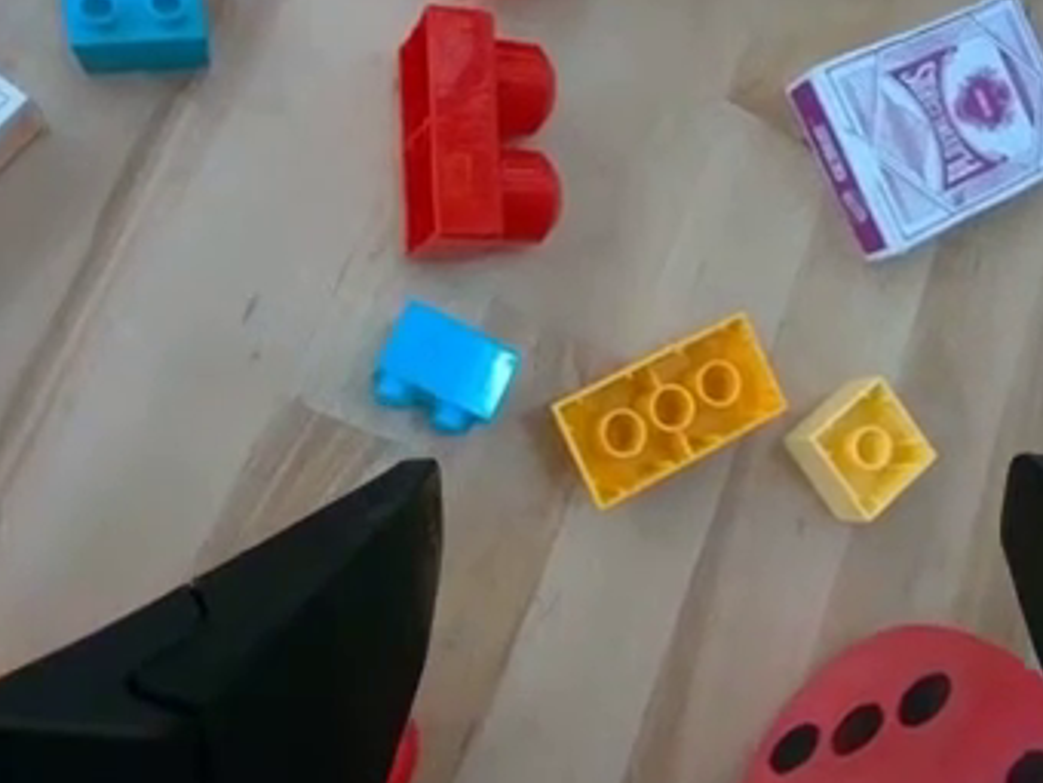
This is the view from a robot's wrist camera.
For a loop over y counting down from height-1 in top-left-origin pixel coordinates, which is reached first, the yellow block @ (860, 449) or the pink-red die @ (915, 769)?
The pink-red die
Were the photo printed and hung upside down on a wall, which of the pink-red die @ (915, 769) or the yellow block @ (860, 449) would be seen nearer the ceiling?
The pink-red die
